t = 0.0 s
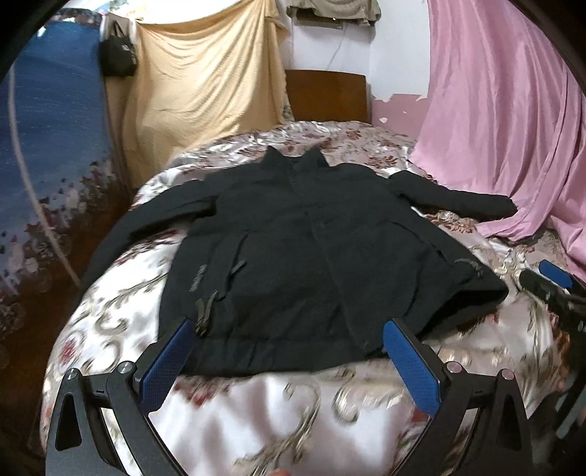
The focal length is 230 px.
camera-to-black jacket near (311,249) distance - 38.2 cm
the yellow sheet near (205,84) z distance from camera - 108.7 cm
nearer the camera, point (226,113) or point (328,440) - Point (328,440)
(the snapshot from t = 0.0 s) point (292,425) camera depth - 15.1 cm
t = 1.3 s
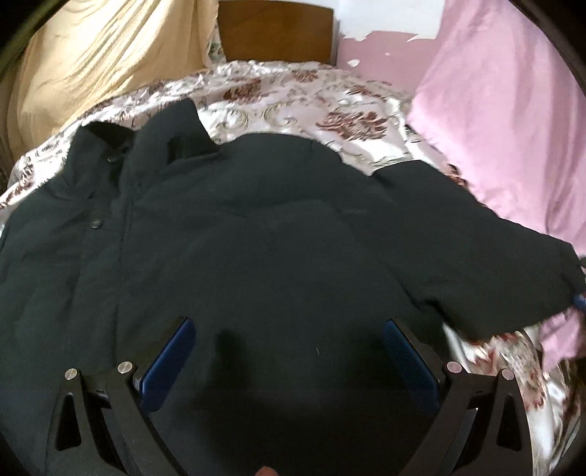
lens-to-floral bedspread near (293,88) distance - 53.0 cm
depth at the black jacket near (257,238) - 17.6 cm
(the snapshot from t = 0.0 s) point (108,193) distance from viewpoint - 85.6 cm
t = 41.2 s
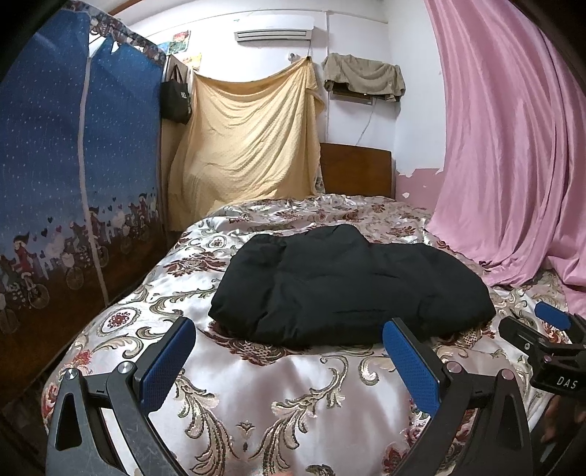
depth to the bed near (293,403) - 16.6 cm
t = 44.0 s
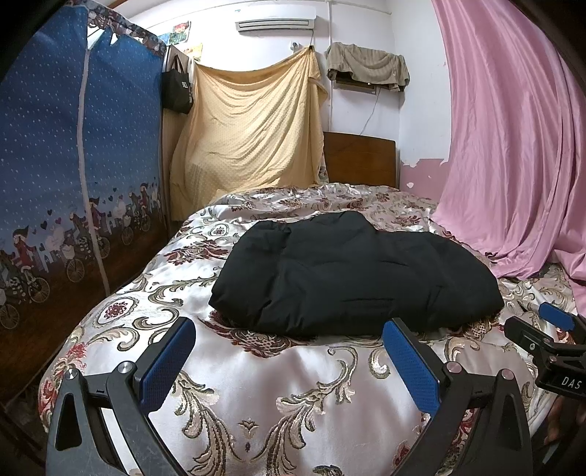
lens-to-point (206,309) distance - 30.5 cm
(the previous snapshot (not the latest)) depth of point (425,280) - 34.3 cm
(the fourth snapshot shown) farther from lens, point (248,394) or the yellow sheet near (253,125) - The yellow sheet near (253,125)
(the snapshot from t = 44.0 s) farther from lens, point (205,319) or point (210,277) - Point (210,277)
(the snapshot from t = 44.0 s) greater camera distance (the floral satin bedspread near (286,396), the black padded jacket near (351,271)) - The black padded jacket
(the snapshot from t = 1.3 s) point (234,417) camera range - 9.5 cm
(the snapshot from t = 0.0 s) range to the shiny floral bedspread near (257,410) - 15.9 cm
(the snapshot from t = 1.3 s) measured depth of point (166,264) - 15.6 cm
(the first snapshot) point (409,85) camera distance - 105.2 cm
